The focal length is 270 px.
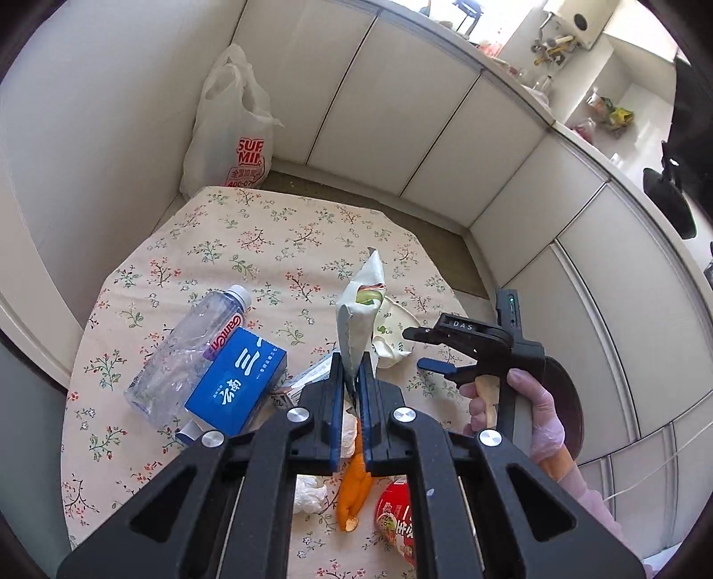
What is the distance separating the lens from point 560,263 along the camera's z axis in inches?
28.74

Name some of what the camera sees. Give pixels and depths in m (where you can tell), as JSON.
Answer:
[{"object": "clear plastic bottle", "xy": [187, 351]}, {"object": "pale snack wrapper", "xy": [358, 312], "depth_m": 0.098}]

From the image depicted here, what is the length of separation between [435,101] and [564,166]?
0.544 metres

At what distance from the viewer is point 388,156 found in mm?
929

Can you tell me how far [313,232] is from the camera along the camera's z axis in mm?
459

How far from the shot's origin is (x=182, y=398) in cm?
20.8

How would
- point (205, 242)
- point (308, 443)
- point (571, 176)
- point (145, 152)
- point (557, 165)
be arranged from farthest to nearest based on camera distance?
1. point (557, 165)
2. point (571, 176)
3. point (145, 152)
4. point (205, 242)
5. point (308, 443)

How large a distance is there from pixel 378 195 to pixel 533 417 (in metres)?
1.033

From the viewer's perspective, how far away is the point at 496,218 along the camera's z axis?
105.3cm

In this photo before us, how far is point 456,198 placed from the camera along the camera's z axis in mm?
1088

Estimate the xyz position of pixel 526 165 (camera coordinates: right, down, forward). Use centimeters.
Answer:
(74.5, -55.2, 89.8)

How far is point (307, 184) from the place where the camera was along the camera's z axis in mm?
999

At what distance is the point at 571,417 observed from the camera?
0.469 meters

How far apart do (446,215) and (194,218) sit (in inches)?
42.40

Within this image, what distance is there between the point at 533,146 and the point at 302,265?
43.73 inches

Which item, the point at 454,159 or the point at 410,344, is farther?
the point at 454,159

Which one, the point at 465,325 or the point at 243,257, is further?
the point at 243,257

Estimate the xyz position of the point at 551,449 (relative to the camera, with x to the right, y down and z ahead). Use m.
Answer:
(0.187, 0.144, 0.175)
